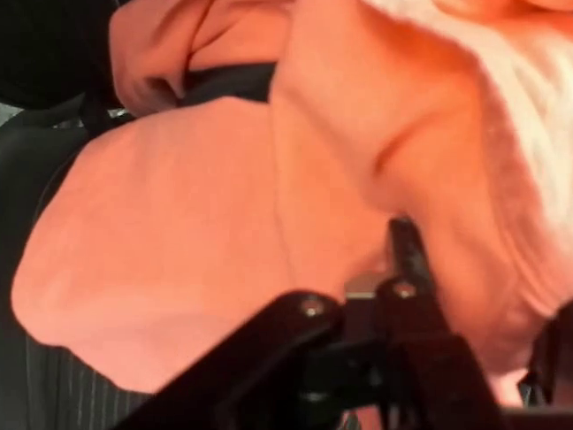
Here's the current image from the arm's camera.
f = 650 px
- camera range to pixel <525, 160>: 12.3 cm
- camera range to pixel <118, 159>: 24.7 cm
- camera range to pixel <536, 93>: 15.0 cm
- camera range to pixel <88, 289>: 23.3 cm
